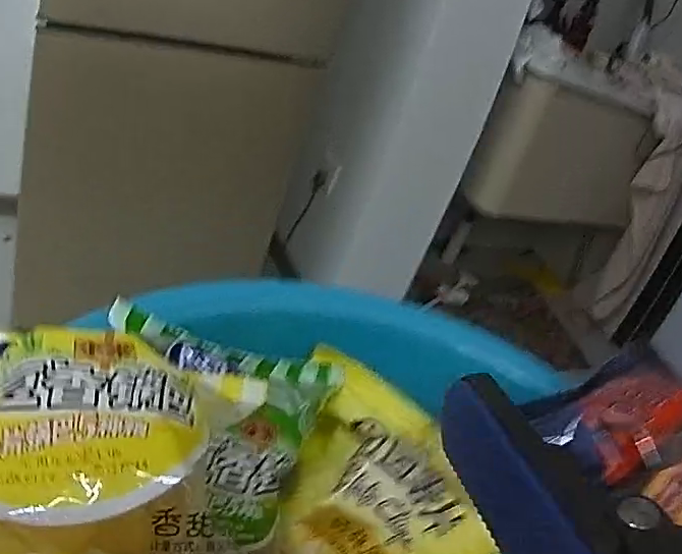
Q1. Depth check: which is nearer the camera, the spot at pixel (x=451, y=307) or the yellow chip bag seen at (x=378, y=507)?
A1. Closer: the yellow chip bag seen at (x=378, y=507)

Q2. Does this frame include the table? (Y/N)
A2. N

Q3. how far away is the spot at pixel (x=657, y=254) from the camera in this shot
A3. I'd say 206.1 cm.

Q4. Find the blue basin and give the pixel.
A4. (x=389, y=315)

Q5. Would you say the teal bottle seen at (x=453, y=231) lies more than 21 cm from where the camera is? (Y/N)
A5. There isn't a teal bottle in this view.

